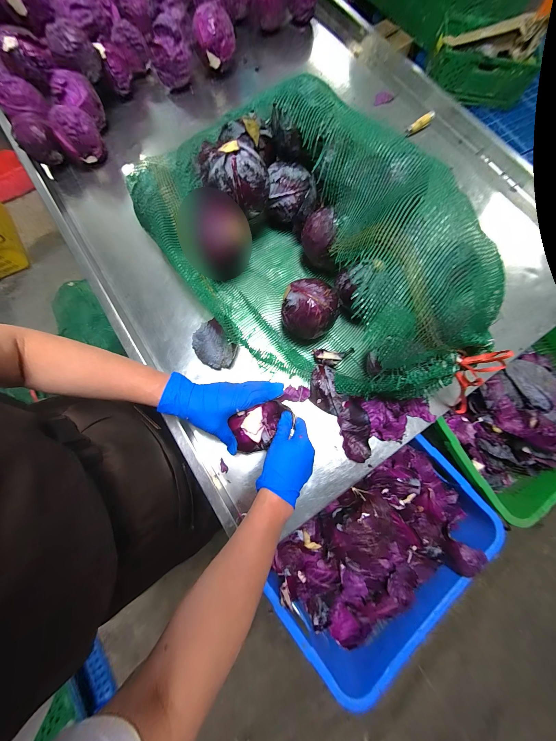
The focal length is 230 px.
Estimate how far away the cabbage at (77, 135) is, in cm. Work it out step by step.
Edges: (56, 104), (92, 166)
True size: about 17.4 cm
Apparent size = sqrt((92 - 56)^2 + (166 - 104)^2) = 72 px
Depth = focal length * true size / apparent size = 230 * 17.4 / 72 = 55.6 cm
